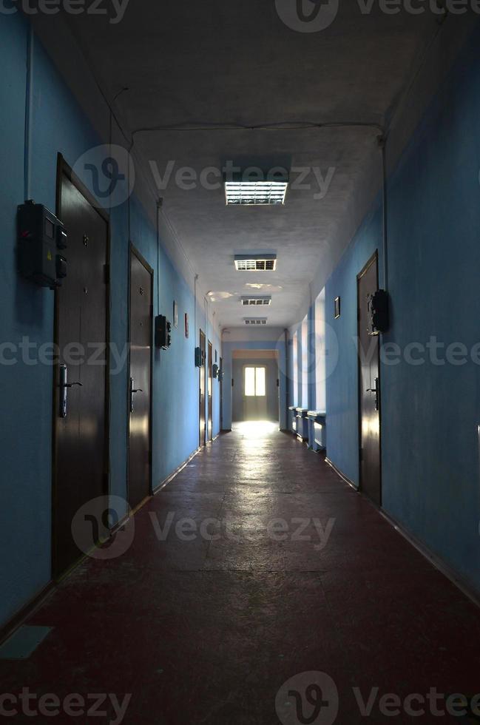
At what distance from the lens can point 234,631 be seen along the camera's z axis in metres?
2.14

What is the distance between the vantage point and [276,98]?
359cm

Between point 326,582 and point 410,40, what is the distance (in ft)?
9.84

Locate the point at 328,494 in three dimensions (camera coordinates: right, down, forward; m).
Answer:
(0.84, 1.25, 4.98)

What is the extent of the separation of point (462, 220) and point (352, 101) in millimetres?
1628

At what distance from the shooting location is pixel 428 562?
116 inches

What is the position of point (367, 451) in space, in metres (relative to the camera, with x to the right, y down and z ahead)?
(1.16, 0.81, 4.79)

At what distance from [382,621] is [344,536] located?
4.15 ft

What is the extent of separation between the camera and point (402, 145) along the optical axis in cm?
355

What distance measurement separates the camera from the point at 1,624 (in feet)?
6.59

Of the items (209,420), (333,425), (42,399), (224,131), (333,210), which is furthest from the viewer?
(209,420)

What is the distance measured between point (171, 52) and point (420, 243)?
1843mm

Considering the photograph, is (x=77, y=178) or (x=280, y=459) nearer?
(x=77, y=178)

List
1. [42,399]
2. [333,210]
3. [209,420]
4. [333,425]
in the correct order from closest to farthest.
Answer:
[42,399], [333,210], [333,425], [209,420]

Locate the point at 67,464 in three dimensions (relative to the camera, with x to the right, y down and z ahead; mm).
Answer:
(-914, 543, 2783)

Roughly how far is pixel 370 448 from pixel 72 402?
2.79 metres

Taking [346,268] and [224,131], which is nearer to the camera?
[224,131]

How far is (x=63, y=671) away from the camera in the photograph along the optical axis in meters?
1.83

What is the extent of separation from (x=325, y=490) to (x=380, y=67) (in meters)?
3.66

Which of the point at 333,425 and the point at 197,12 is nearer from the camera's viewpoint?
the point at 197,12

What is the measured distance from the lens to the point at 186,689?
1712mm

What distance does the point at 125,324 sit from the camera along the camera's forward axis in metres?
4.02

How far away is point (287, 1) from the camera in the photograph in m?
2.69
